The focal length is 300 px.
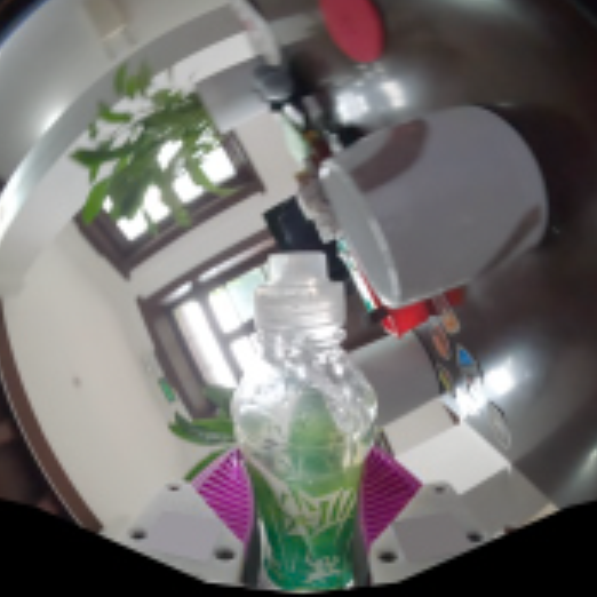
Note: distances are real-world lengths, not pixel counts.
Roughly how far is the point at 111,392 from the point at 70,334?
31.29 inches

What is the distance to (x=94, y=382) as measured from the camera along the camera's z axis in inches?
97.74

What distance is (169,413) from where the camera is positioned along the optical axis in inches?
140.22

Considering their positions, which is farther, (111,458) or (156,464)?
(156,464)

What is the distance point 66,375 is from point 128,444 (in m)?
1.021

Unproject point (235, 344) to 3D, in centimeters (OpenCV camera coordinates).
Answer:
(-84.2, 60.3, 387.4)

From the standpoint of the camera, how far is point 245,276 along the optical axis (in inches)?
150.43

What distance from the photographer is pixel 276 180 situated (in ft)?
10.969

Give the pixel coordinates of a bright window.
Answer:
(193, 186)

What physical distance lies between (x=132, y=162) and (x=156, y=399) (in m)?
3.663

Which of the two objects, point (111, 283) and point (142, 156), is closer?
point (142, 156)

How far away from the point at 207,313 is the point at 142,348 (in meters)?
1.003

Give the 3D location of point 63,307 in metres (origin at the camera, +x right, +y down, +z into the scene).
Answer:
(-2.453, 0.032, 2.396)

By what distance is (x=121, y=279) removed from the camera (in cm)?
341.9

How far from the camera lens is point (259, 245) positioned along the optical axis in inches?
136.44

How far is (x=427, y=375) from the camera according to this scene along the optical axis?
483 mm

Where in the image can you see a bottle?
(296, 420)

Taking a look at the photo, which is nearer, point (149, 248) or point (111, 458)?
point (111, 458)

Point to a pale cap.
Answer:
(289, 293)

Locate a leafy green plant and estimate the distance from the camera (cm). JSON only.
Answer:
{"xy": [145, 145], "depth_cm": 59.0}

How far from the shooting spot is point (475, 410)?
32.7 centimetres
